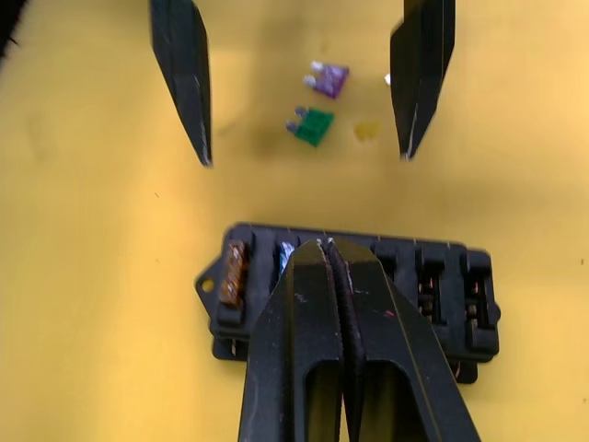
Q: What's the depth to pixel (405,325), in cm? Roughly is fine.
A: 6 centimetres.
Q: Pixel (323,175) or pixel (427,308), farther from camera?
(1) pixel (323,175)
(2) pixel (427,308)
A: (1) pixel (323,175)
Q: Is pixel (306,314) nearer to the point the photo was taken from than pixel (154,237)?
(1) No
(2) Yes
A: (2) Yes
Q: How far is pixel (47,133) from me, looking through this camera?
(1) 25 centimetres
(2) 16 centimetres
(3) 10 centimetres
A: (2) 16 centimetres
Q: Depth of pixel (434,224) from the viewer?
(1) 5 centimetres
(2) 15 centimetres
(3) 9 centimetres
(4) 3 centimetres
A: (2) 15 centimetres
